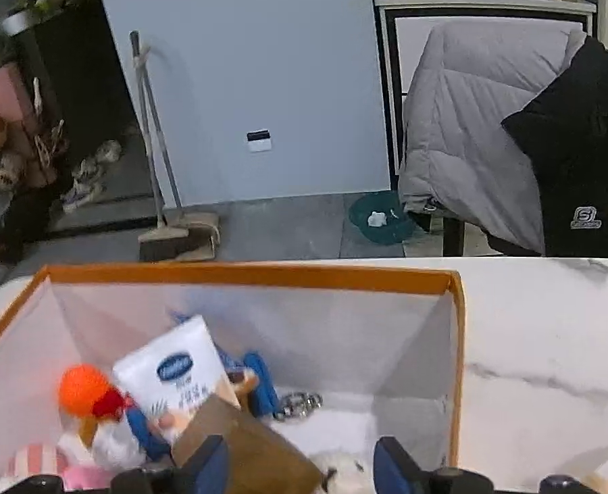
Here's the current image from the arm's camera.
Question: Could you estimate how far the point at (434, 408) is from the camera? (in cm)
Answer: That's 32.5 centimetres.

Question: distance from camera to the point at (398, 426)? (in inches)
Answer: That's 12.5 inches.

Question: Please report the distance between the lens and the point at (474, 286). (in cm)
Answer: 42.8 centimetres, roughly.

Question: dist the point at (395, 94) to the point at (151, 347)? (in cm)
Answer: Straight line: 165.5 centimetres.

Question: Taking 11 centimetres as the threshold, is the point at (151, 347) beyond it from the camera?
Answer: yes

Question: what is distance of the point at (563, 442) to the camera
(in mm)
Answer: It's 286 millimetres away.

